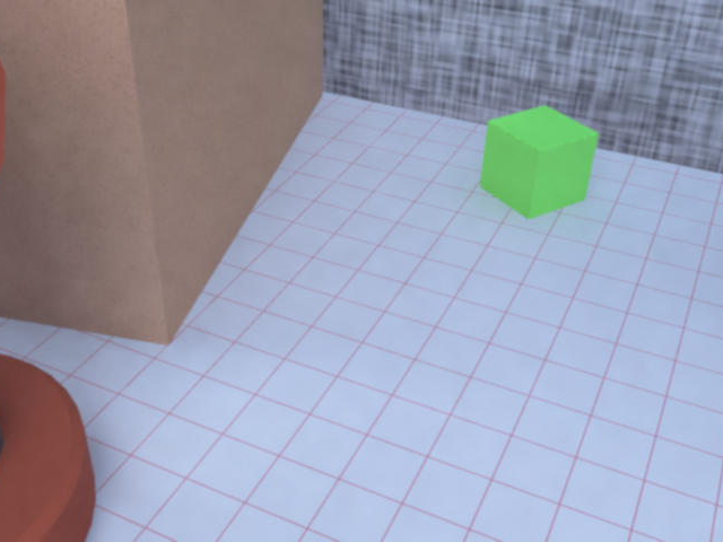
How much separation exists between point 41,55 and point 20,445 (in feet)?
0.488

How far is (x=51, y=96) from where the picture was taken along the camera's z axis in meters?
0.342

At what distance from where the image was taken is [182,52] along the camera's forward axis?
0.372 m

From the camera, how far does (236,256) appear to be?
18.45 inches

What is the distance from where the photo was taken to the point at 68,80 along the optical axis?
33.6 centimetres

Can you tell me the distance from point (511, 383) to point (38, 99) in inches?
9.24

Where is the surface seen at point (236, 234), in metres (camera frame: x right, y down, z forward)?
(-0.070, -0.021, 0.486)

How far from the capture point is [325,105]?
63.3cm

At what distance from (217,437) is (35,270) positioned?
0.121 meters

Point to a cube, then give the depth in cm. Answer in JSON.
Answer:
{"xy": [538, 160], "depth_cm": 48.7}

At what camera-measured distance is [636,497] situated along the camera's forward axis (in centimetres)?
34.1

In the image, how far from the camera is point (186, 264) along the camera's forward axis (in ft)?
1.360

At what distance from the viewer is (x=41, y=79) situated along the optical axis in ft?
1.111

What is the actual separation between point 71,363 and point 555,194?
28.5 cm

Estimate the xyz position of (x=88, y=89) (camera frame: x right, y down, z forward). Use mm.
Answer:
(-107, -71, 337)
